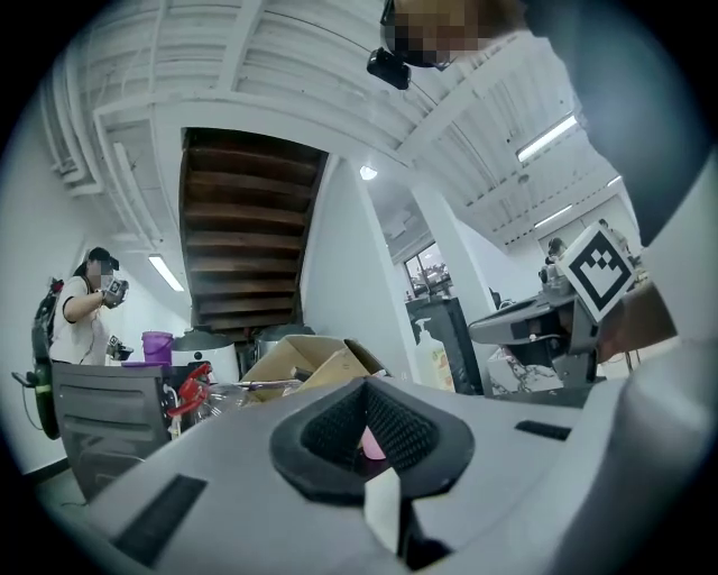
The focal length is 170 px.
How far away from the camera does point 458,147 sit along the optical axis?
151.8 centimetres

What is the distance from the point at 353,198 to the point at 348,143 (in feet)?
1.74

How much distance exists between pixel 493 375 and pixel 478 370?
0.50 meters

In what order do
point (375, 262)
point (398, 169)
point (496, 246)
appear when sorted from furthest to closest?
point (496, 246) → point (398, 169) → point (375, 262)

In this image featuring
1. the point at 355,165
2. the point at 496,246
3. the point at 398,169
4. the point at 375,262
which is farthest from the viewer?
the point at 496,246

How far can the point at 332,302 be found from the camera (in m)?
1.54

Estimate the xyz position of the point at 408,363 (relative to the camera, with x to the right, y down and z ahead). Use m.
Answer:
(0.253, 0.389, 0.820)

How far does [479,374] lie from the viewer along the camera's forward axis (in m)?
1.22

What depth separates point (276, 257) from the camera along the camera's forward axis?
186.3 cm

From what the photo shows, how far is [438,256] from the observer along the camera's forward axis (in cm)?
490.2

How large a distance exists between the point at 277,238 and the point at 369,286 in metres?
1.25

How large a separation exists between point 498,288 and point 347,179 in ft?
16.83

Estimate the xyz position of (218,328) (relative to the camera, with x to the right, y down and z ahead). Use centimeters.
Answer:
(-186.2, 52.6, 181.0)

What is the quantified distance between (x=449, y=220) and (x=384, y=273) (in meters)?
1.01

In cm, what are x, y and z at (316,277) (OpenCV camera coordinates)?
(-49.1, -11.9, 188.4)

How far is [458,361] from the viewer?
1115 mm

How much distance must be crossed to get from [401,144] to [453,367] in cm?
215.4

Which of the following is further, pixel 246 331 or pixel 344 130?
pixel 246 331

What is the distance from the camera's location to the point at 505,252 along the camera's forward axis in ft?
15.29

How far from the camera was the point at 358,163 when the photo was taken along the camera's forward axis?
53.88 inches

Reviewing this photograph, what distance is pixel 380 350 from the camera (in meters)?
1.00

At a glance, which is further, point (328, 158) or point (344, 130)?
point (328, 158)

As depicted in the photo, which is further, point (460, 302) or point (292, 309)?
point (292, 309)
